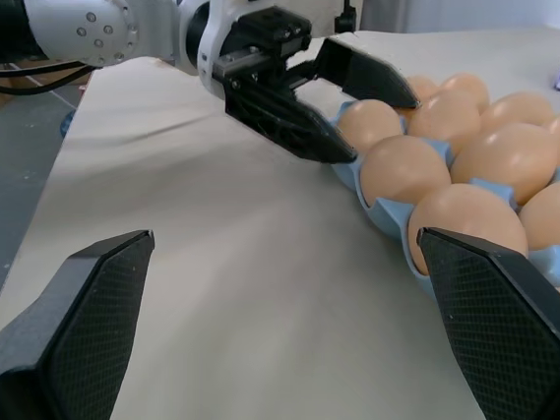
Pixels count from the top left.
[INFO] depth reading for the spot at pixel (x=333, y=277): 18.8 centimeters
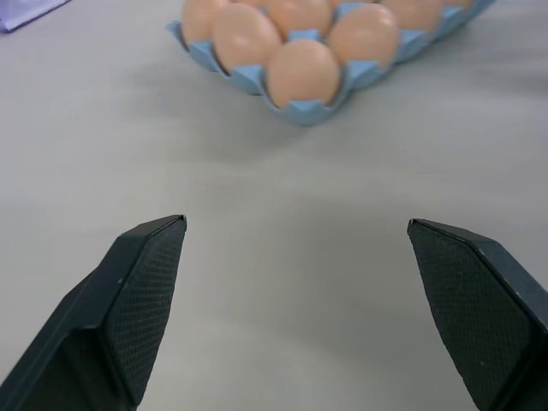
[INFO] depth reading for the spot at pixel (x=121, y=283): 6.3 centimeters
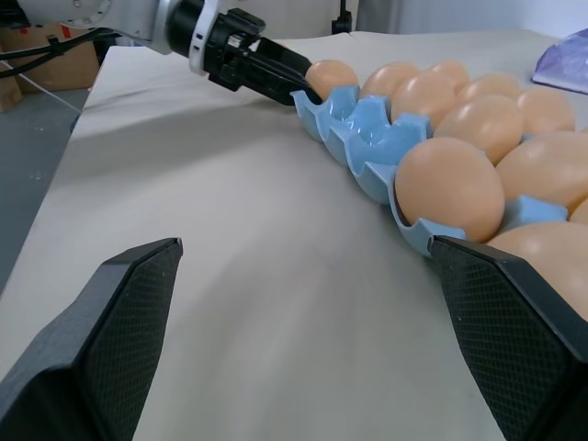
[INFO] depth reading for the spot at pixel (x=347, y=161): 20.7 centimeters
